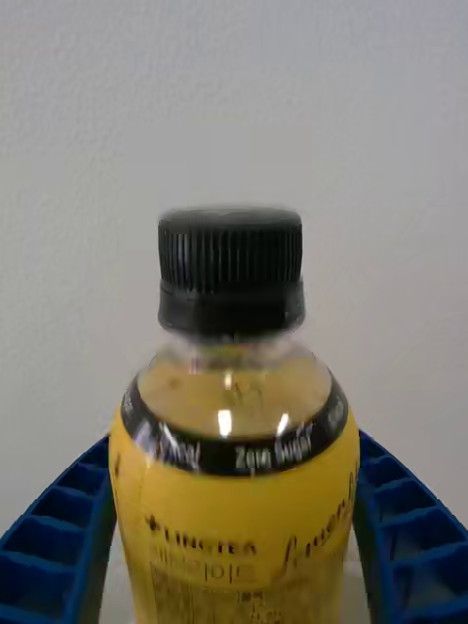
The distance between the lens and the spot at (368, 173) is 0.245 m.
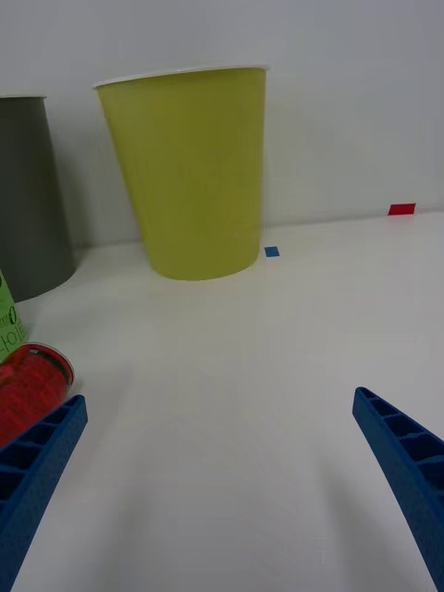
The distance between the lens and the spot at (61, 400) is 0.271 m.
